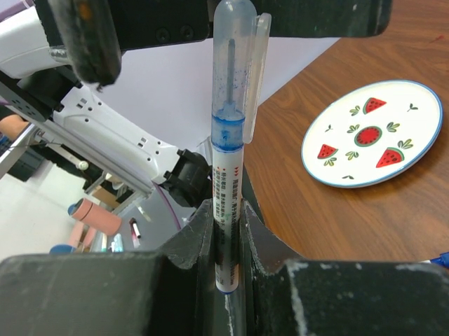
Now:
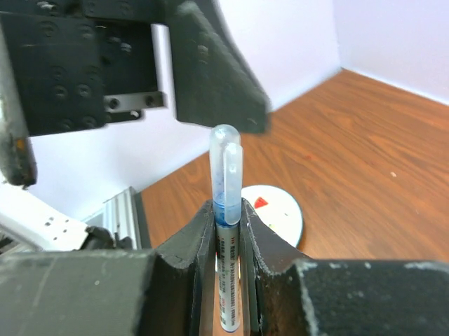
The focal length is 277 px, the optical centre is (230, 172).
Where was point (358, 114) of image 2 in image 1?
out of view
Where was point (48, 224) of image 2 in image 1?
[140, 144]
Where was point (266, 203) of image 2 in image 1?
[384, 102]
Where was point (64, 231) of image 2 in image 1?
[157, 152]
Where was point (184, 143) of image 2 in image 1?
[270, 69]
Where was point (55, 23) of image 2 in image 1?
out of view
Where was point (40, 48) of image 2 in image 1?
out of view
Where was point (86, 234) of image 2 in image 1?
[178, 156]
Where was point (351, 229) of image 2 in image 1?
out of view
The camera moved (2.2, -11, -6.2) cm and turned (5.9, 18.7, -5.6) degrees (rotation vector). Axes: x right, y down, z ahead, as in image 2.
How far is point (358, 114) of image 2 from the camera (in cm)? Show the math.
Same point in image 1: out of view, so can't triangulate
Estimated depth ≈ 66.0 cm
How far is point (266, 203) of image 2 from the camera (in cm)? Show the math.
Same point in image 1: (384, 102)
Lens distortion: small
Without the rotation = (384, 102) rotated by (-5.9, -18.7, 5.6) degrees = (283, 147)
Shift in y = 147 − 203 = -56 px
Pixels from centre = 147 − 172 = -25 px
Depth = (focal length × move down − pixels from centre × move ahead) ÷ shift = (277 × (-11) − (-25) × (-6.2)) ÷ (-56) = (-3047 − 155) ÷ (-56) = -3202 ÷ (-56) = 57.2 cm
